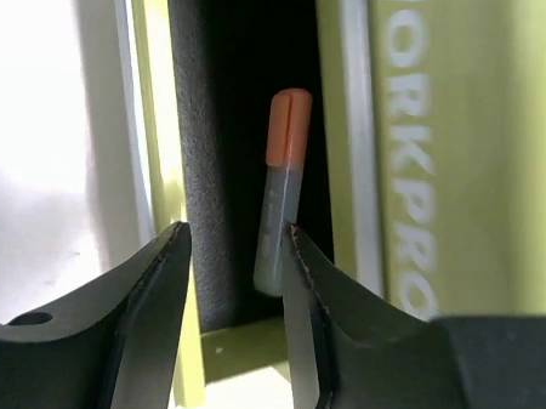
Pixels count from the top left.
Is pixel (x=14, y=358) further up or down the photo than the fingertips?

down

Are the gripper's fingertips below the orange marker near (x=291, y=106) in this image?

yes

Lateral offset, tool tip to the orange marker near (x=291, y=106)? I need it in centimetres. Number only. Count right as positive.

2.6

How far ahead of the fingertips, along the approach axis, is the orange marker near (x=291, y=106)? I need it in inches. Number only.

4.9

